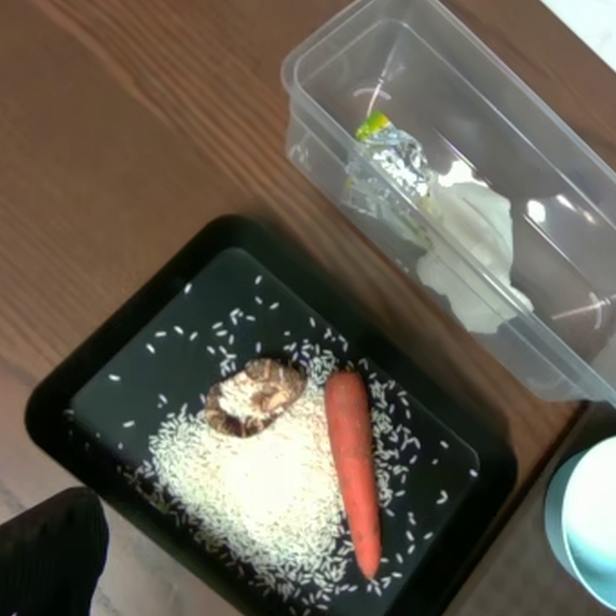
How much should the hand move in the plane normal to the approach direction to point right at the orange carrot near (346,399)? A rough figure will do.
Move the gripper 3 cm to the left and 15 cm down.

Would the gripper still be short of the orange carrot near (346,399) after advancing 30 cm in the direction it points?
no

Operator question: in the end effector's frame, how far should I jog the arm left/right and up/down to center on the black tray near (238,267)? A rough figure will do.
To line the gripper up with the black tray near (238,267) in its own frame, it should move 10 cm to the left and 9 cm down.

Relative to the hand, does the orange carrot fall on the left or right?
It's left for the orange carrot.

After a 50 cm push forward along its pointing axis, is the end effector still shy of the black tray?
no

